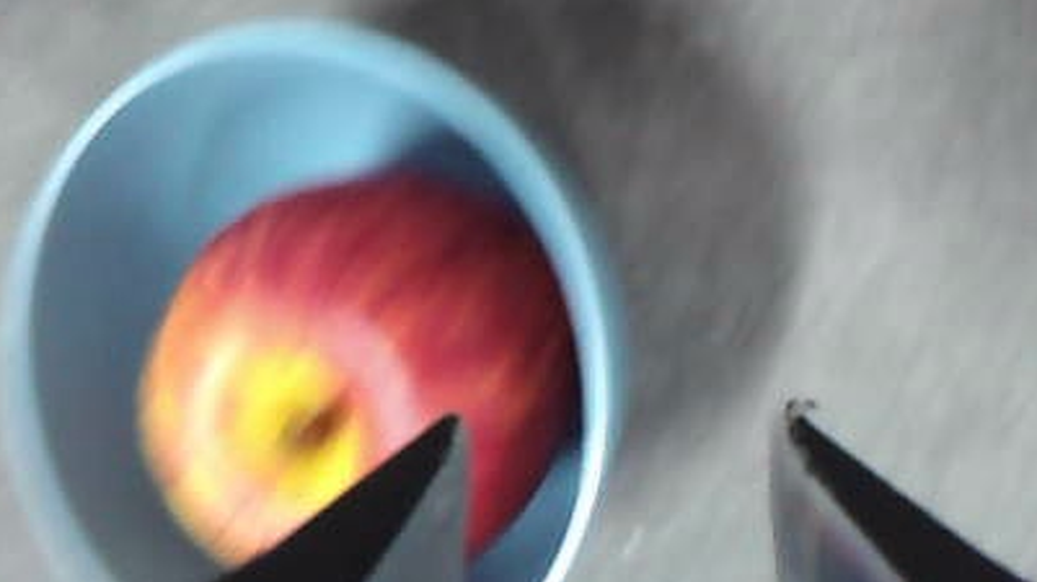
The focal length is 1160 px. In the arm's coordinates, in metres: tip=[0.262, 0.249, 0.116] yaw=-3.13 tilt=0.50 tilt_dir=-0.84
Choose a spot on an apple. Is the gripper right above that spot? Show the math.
Apple: at (376, 306)
Spot straight below the gripper: (802, 346)
Gap right in the image ~ -0.058 m
Gap up in the image ~ 0.011 m
Image right, in the arm's axes = (cos(yaw), sin(yaw)) = (cos(-3.13), sin(-3.13)) = (-1.000, -0.012)
Image up, in the arm's axes = (-sin(yaw), cos(yaw)) = (0.012, -1.000)
Move = gap right * image right + gap up * image up = -0.058 * (-1.000, -0.012) + 0.011 * (0.012, -1.000) = (0.058, -0.010) m
Target = tip + move = (0.262, 0.249) + (0.058, -0.010) = (0.320, 0.239) m
Length of the move = sqrt(0.058**2 + (-0.010)**2) = 0.059 m
Lined up (within 0.02 m)? 0.059 >= 0.02, so no
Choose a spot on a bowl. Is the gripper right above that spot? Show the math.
Bowl: at (254, 112)
Spot straight below the gripper: (802, 346)
Gap right in the image ~ -0.106 m
Gap up in the image ~ 0.045 m
Image right, in the arm's axes = (cos(yaw), sin(yaw)) = (cos(-3.13), sin(-3.13)) = (-1.000, -0.012)
Image up, in the arm's axes = (-sin(yaw), cos(yaw)) = (0.012, -1.000)
Move = gap right * image right + gap up * image up = -0.106 * (-1.000, -0.012) + 0.045 * (0.012, -1.000) = (0.107, -0.044) m
Target = tip + move = (0.262, 0.249) + (0.107, -0.044) = (0.369, 0.205) m
Length of the move = sqrt(0.107**2 + (-0.044)**2) = 0.116 m
Lined up (within 0.02 m)? 0.116 >= 0.02, so no
